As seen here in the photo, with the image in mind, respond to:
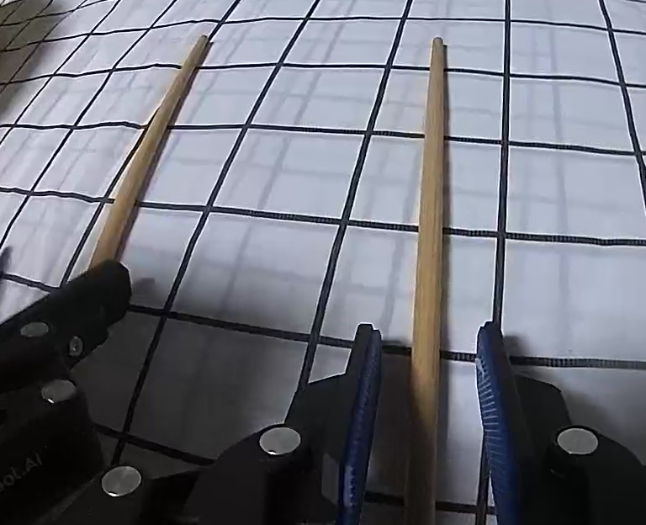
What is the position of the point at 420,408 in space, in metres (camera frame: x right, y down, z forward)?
(0.022, 0.035, 0.119)

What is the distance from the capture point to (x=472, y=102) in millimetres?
177

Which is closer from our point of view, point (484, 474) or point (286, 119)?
point (484, 474)

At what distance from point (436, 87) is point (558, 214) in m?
0.07

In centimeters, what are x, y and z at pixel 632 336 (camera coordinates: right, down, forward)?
(8.0, 2.1, 11.7)

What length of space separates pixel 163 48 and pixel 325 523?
236mm

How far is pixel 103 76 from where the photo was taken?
9.32 inches

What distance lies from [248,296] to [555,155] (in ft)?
0.35

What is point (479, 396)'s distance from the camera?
0.12 meters

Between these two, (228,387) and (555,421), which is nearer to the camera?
(555,421)

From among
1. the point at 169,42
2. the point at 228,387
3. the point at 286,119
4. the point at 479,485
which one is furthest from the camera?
the point at 169,42

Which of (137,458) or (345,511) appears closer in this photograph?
(345,511)

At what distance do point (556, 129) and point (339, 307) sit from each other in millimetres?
97

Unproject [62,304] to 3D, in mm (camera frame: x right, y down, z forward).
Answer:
(-69, 12, 123)

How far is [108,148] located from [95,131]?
1.8 centimetres

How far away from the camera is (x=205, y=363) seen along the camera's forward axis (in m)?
0.14

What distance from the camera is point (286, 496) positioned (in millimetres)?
73

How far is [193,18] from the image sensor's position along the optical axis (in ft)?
0.82

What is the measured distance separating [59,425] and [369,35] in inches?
7.65

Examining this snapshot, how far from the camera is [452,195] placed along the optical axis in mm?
155

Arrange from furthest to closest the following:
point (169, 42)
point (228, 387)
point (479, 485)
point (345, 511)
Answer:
point (169, 42), point (228, 387), point (479, 485), point (345, 511)

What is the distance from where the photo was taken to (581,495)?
0.06 meters

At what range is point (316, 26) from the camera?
224 millimetres
